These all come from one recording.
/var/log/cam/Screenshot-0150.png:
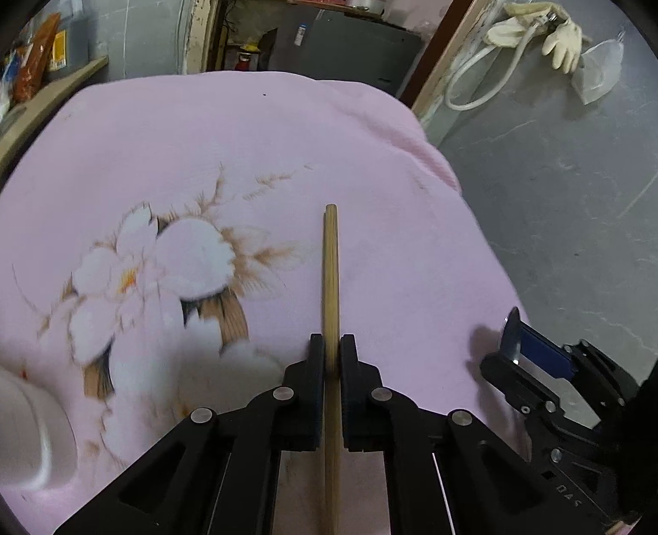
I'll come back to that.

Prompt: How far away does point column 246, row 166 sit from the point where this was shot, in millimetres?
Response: 174 mm

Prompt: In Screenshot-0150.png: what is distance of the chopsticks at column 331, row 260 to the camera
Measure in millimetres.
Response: 150 mm

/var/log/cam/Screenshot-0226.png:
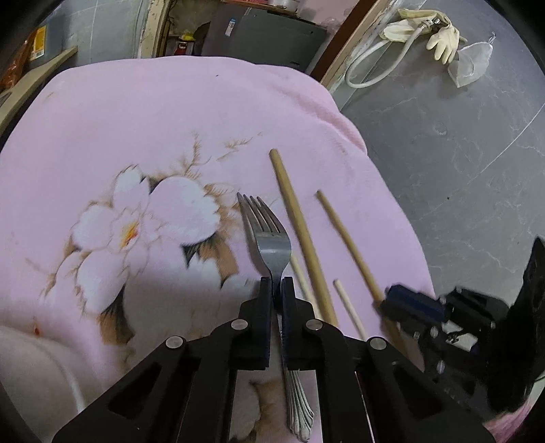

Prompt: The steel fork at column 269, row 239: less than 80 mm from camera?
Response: No

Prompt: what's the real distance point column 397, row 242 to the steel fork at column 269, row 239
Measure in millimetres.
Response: 148 mm

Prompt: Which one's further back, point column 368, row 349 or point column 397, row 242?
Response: Point column 397, row 242

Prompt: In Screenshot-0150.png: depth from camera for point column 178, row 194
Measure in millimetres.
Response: 144 mm

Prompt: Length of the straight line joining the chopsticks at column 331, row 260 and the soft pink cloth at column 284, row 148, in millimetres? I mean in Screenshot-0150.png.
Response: 110 mm

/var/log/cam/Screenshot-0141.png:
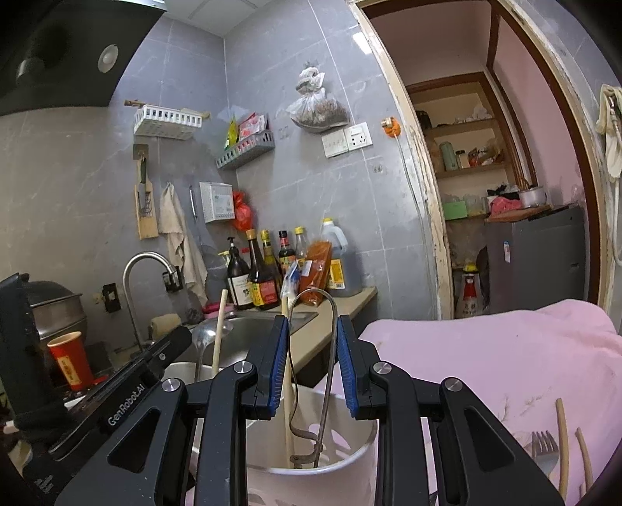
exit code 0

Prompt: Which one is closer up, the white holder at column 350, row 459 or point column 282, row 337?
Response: The white holder at column 350, row 459

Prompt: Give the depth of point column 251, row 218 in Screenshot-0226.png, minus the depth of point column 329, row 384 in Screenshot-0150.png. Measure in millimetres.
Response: 28 mm

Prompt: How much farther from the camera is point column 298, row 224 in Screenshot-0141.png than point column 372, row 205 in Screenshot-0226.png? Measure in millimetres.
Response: 684 mm

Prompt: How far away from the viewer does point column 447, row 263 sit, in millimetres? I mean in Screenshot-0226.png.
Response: 542 mm

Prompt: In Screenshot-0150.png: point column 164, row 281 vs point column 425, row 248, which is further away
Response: Point column 425, row 248

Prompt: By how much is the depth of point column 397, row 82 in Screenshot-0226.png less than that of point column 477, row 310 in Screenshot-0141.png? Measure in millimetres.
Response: 794 mm

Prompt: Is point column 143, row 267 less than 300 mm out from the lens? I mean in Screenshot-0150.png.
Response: Yes

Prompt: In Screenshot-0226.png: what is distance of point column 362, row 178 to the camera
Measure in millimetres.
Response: 220 mm

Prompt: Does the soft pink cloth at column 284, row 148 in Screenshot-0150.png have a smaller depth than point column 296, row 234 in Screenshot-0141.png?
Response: Yes

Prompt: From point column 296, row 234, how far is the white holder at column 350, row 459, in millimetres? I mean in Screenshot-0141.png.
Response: 818 mm

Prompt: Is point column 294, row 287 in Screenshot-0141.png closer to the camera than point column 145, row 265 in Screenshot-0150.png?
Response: No

